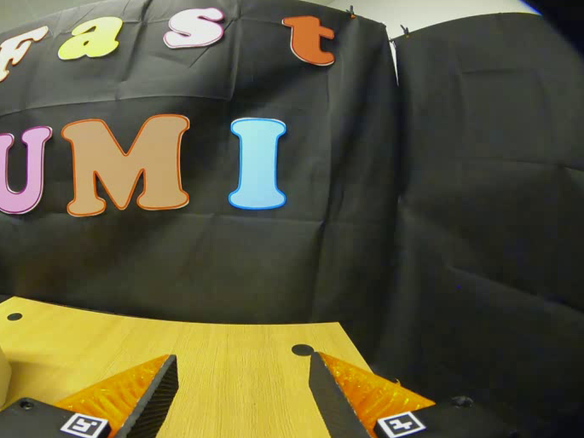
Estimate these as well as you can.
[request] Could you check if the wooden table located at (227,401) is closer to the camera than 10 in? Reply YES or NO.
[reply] NO
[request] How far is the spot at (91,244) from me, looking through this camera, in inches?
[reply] about 25.1 in
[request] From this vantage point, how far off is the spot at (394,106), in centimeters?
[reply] about 88.9 cm
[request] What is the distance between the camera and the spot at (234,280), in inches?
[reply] about 29.9 in
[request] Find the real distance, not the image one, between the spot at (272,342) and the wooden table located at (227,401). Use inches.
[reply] about 9.8 in
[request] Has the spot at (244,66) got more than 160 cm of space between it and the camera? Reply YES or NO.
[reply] NO
